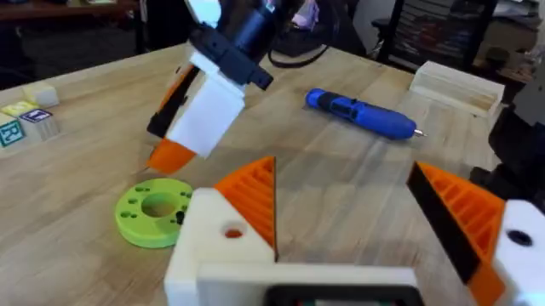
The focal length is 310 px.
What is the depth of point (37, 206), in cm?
33.4
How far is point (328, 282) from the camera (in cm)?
8.4
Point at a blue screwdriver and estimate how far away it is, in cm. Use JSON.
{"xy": [375, 118], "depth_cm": 54.7}
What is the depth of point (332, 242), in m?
0.350
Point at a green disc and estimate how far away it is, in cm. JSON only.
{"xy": [157, 198], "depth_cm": 35.1}
